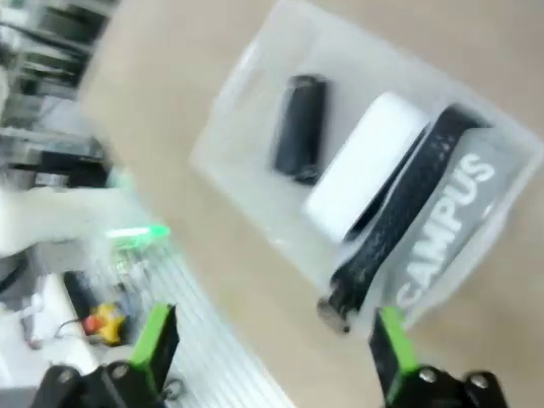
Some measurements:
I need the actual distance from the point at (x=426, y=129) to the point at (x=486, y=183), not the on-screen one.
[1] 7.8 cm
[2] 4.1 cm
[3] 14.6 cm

[1] 7.8 cm

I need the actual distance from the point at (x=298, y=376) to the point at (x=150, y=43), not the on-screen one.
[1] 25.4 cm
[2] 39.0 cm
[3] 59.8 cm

[3] 59.8 cm

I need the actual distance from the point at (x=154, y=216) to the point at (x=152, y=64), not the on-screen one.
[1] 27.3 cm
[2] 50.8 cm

[1] 27.3 cm

